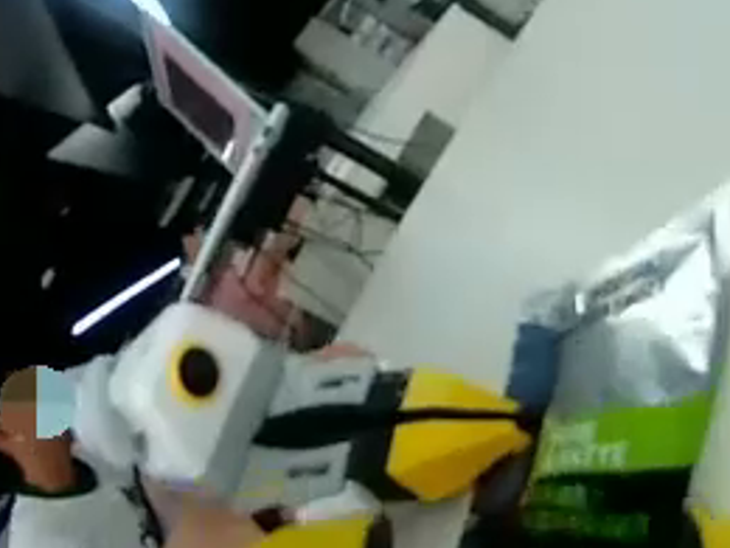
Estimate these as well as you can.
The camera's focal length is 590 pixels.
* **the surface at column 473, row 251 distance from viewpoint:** 36.5 centimeters
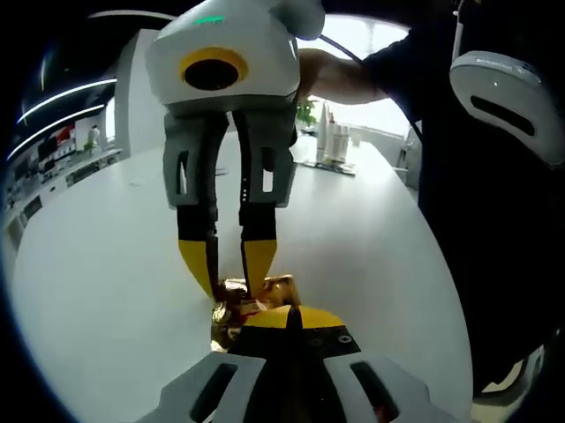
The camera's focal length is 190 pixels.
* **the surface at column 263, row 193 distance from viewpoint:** 11.1 centimeters
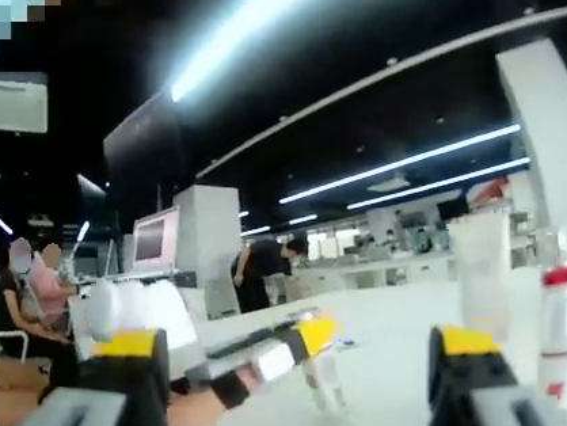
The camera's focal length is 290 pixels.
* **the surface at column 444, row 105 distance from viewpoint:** 314.4 centimeters
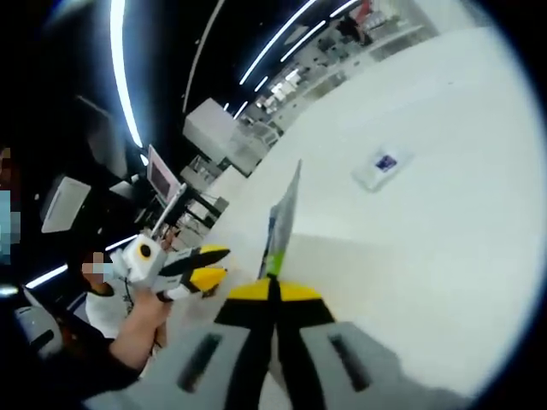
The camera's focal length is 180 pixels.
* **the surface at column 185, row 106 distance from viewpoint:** 372.9 centimeters
